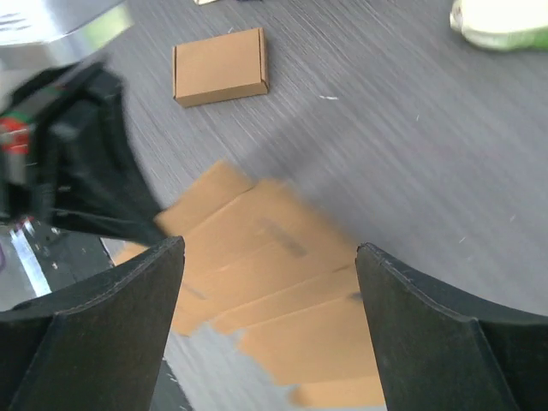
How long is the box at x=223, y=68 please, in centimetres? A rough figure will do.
About 13 cm, I think.

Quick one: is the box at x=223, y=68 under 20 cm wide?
Yes

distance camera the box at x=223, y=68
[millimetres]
446 mm, roughly.

